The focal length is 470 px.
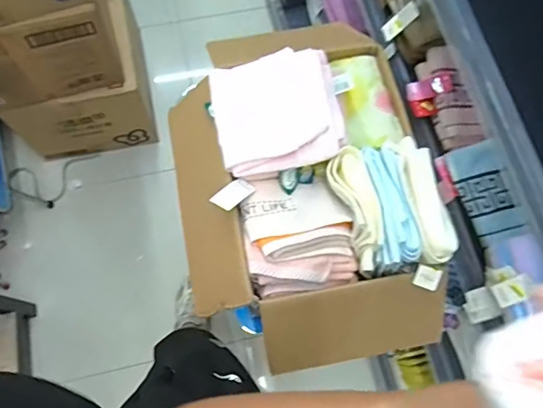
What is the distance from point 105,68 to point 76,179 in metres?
0.481

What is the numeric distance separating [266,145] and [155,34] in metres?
1.383

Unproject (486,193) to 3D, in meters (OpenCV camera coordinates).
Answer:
(0.374, -0.018, 0.825)

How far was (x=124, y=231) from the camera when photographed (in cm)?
150.9

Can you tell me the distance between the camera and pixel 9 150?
4.987ft

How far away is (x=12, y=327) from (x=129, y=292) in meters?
0.324

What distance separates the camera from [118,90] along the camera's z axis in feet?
4.384

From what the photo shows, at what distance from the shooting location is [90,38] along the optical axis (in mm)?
1132

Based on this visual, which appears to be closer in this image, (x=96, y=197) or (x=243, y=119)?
(x=243, y=119)

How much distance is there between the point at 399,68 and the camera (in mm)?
973

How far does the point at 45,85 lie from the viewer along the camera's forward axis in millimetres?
1230

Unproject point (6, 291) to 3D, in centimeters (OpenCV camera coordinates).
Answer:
(-81.5, 27.1, 144.3)

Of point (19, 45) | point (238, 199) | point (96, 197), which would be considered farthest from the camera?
point (96, 197)

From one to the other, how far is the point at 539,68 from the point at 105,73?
40.97 inches

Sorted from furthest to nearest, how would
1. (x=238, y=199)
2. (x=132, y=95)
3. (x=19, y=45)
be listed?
(x=132, y=95) > (x=19, y=45) > (x=238, y=199)

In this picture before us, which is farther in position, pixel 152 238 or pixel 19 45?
pixel 152 238

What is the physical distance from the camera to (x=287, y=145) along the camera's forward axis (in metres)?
0.730

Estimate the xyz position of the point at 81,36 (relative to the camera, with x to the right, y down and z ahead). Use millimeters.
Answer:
(-456, -401, 1122)

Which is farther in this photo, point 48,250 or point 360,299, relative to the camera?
point 48,250

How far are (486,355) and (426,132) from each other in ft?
2.619

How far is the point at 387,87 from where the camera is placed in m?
0.832

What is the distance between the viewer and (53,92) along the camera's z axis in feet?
4.146

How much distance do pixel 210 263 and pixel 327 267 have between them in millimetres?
194
